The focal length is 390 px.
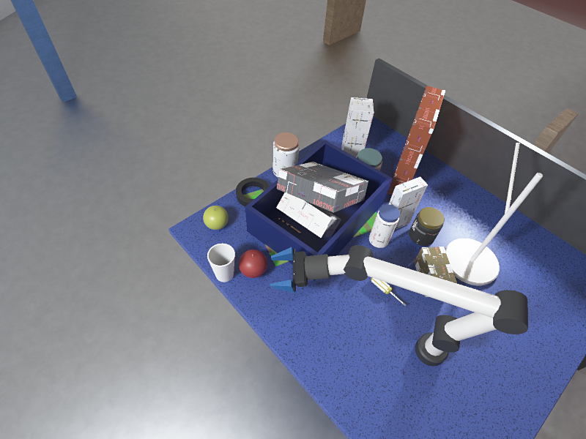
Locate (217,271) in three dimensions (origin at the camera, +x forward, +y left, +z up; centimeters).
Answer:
(102.8, 20.0, -13.8)

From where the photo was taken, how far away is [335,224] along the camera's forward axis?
1.151 m

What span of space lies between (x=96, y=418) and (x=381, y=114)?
1.750 metres

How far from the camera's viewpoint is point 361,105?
1259 millimetres

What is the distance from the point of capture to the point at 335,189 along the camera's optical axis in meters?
1.023

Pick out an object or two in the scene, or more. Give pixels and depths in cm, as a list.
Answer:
- box (309, 215): 112.2 cm
- cup (222, 258): 108.0 cm
- jar (426, 226): 111.8 cm

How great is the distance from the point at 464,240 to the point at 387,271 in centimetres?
46.0

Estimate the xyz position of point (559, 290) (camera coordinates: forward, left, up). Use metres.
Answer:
(1.120, -0.767, -0.204)

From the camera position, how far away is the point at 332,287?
108.9 centimetres

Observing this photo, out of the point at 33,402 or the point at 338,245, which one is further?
the point at 33,402

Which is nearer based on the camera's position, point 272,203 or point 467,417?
point 467,417

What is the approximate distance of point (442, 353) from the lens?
95.5 cm

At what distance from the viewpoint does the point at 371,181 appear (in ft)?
4.084

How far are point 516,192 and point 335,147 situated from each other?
1.996 feet

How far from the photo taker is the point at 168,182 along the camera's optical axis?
2.511 metres

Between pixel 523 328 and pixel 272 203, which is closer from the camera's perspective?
pixel 523 328

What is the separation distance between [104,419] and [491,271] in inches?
64.98

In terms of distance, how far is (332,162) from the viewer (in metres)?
1.305
